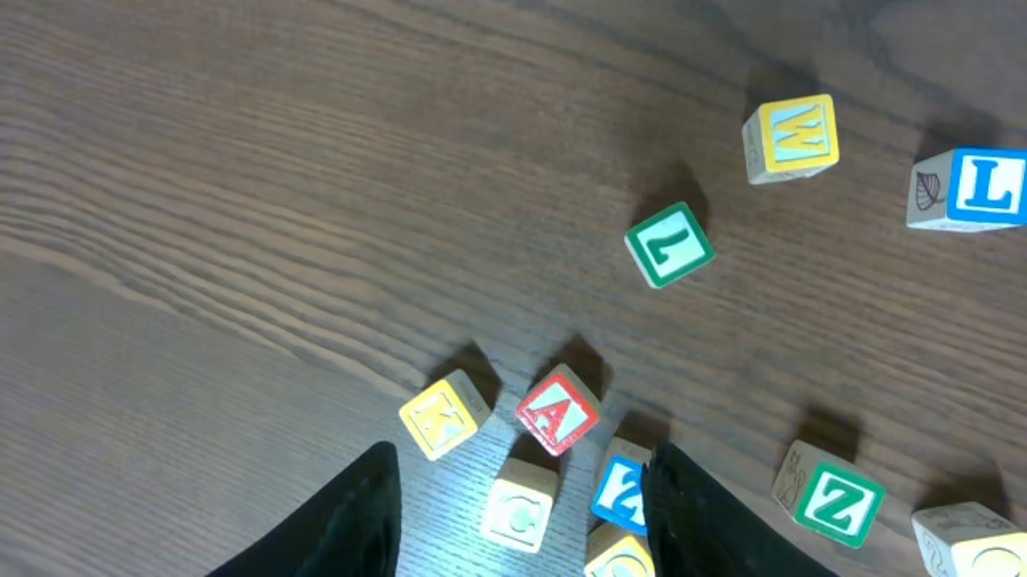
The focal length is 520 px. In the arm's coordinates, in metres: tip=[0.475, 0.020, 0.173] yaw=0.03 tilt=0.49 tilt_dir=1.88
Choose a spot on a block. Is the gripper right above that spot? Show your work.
Block: at (828, 496)
Where the gripper would land: (562, 363)
Offset right in the picture ≈ 0.117 m
Offset up in the picture ≈ -0.052 m
Picture right, in the arm's axes = (cos(yaw), sin(yaw)) = (cos(0.03), sin(0.03)) = (1.000, 0.030)
Picture up, in the arm's axes = (-sin(yaw), cos(yaw)) = (-0.030, 1.000)
Move = offset right · picture right + offset up · picture up = 0.117 · (1.000, 0.030) + (-0.052) · (-0.030, 1.000) = (0.119, -0.048) m
Target = tip + move = (0.475, 0.020) + (0.119, -0.048) = (0.594, -0.028) m
Distance to move = √(0.119² + (-0.048)²) = 0.128 m
Lined up (within 0.02 m)? 0.128 ≥ 0.02, so no
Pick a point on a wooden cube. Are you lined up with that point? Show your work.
Wooden cube: at (443, 415)
Where the gripper would land: (562, 363)
Offset right in the picture ≈ -0.056 m
Offset up in the picture ≈ -0.024 m
Picture right, in the arm's axes = (cos(yaw), sin(yaw)) = (cos(0.03), sin(0.03)) = (1.000, 0.030)
Picture up, in the arm's axes = (-sin(yaw), cos(yaw)) = (-0.030, 1.000)
Move = offset right · picture right + offset up · picture up = -0.056 · (1.000, 0.030) + (-0.024) · (-0.030, 1.000) = (-0.055, -0.026) m
Target = tip + move = (0.475, 0.020) + (-0.055, -0.026) = (0.420, -0.006) m
Distance to move = √((-0.055)² + (-0.026)²) = 0.061 m
Lined up (within 0.02 m)? 0.061 ≥ 0.02, so no
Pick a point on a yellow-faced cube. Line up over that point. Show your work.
Yellow-faced cube: at (522, 494)
Where the gripper would land: (562, 363)
Offset right in the picture ≈ -0.017 m
Offset up in the picture ≈ -0.060 m
Picture right, in the arm's axes = (cos(yaw), sin(yaw)) = (cos(0.03), sin(0.03)) = (1.000, 0.030)
Picture up, in the arm's axes = (-sin(yaw), cos(yaw)) = (-0.030, 1.000)
Move = offset right · picture right + offset up · picture up = -0.017 · (1.000, 0.030) + (-0.060) · (-0.030, 1.000) = (-0.015, -0.061) m
Target = tip + move = (0.475, 0.020) + (-0.015, -0.061) = (0.460, -0.041) m
Distance to move = √((-0.015)² + (-0.061)²) = 0.063 m
Lined up already (within 0.02 m)? 0.063 ≥ 0.02, so no
